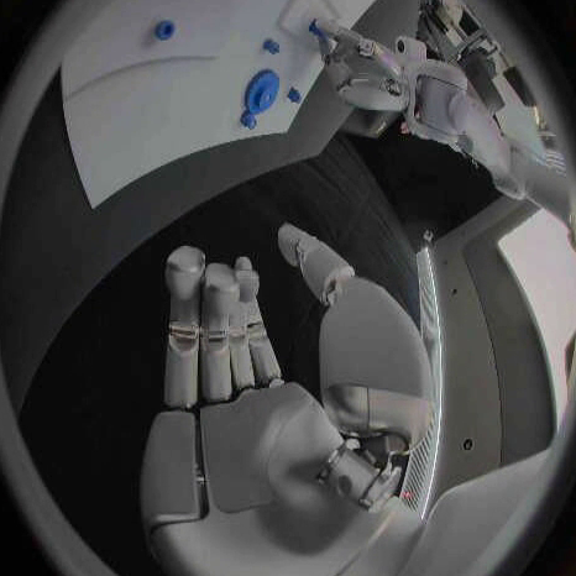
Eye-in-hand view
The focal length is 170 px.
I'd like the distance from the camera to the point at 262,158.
Maybe 35.8 cm.

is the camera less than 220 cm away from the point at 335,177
Yes

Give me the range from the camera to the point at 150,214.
18.9 cm.

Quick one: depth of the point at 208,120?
It's about 15.7 cm away.

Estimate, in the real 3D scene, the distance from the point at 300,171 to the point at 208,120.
It comes to 106.7 cm.

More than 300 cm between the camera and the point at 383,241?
No

